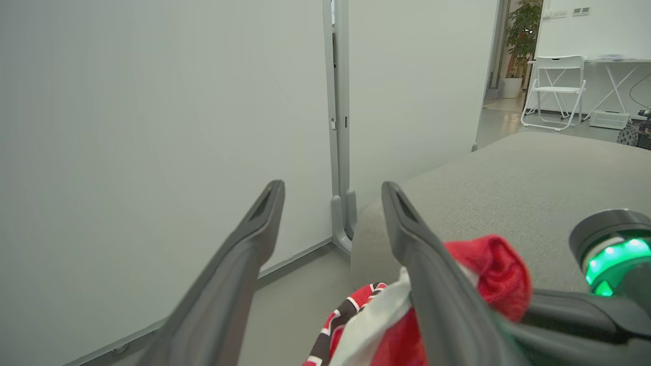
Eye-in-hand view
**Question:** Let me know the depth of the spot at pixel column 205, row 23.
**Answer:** around 50.0 centimetres

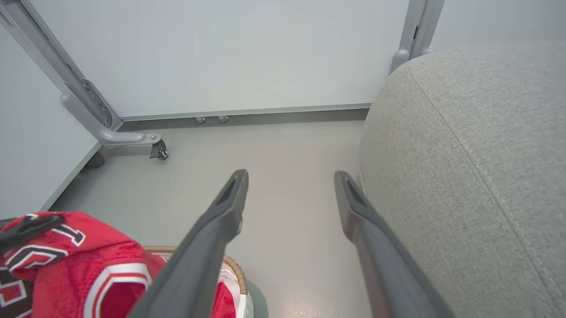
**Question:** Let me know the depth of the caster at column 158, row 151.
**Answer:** around 73.3 centimetres

